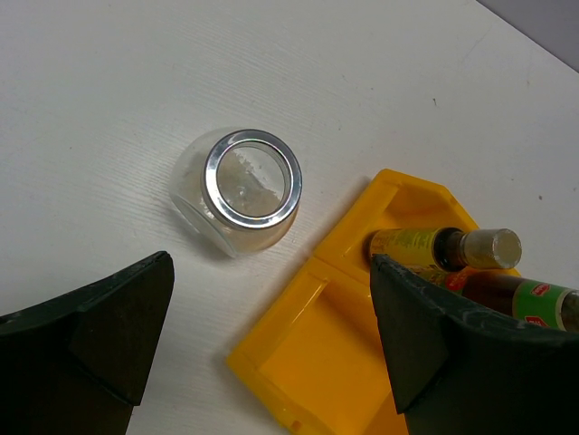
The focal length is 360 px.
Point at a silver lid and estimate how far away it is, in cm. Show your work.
Pixel: (264, 140)
Edges: (202, 179), (301, 179)
Span in the image = 301 - 202 = 99 px
Real span ≈ 6.8 cm
Depth = focal length × real span / span in the image = 360 × 6.8 / 99 = 24.7 cm
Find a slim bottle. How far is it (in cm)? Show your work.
Pixel: (447, 249)
Edges: (443, 228), (443, 270)
Span in the image = 270 - 228 = 42 px
Real span ≈ 3.3 cm
Depth = focal length × real span / span in the image = 360 × 3.3 / 42 = 28.3 cm
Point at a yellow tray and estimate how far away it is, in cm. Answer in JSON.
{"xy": [310, 358], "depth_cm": 34.4}
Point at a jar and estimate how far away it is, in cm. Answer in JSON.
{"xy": [236, 180], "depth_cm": 23.6}
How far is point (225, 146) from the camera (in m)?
0.23
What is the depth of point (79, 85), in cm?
30.0
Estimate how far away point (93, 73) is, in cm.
30.5
